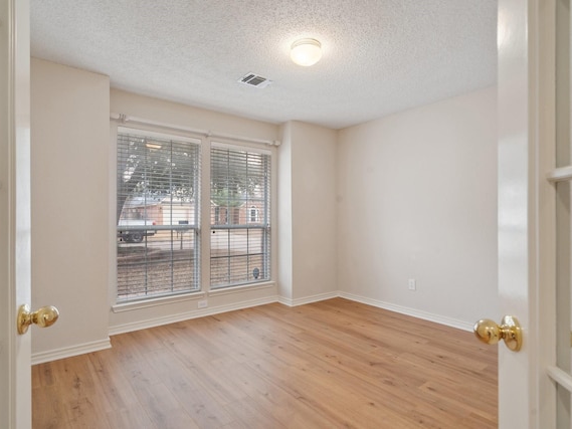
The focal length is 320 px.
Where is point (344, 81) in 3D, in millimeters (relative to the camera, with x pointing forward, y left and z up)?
(3019, -551, 1253)

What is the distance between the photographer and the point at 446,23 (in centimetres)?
211

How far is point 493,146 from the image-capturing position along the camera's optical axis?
307 centimetres

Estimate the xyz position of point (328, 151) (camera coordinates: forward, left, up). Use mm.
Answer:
(4659, -616, 923)

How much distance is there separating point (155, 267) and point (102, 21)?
2.33 meters

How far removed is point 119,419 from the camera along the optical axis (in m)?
1.86

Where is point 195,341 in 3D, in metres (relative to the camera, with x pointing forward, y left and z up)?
(3.02, 0.85, -1.20)

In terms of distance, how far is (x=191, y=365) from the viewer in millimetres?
2533

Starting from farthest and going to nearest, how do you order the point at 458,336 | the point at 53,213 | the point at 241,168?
the point at 241,168, the point at 458,336, the point at 53,213

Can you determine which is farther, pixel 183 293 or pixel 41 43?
pixel 183 293

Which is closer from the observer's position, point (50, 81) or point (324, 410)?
point (324, 410)

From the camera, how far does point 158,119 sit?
3469 millimetres

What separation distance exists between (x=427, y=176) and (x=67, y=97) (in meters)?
3.63

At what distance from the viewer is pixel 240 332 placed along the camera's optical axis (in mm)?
3259

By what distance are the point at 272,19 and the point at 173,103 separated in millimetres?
1910

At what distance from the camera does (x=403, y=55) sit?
99.0 inches

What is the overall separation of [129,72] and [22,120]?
2455mm

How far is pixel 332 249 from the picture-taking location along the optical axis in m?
4.69

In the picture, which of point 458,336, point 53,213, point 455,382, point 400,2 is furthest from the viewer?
point 458,336

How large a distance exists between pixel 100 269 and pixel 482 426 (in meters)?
3.05

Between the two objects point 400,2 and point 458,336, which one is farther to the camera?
point 458,336

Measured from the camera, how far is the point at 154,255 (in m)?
3.48

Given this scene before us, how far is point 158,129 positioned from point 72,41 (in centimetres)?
120
